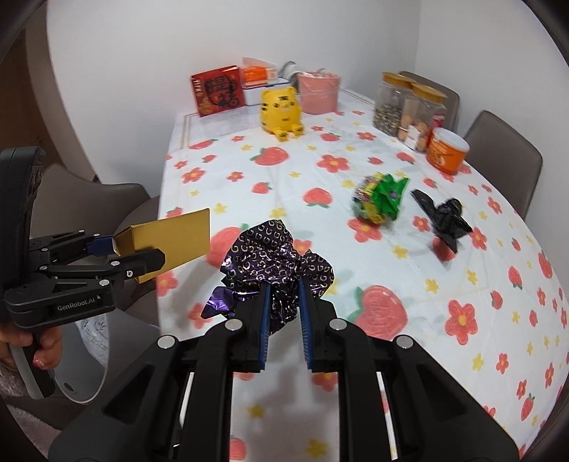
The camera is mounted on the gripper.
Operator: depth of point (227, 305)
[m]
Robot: 0.126 m
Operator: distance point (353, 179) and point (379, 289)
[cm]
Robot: 22.6 cm
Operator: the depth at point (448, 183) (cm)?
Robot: 39.1 cm
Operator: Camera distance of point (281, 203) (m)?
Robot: 0.370 m
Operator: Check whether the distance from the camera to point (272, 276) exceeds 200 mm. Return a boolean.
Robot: false
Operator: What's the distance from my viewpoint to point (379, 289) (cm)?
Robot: 26.1 cm
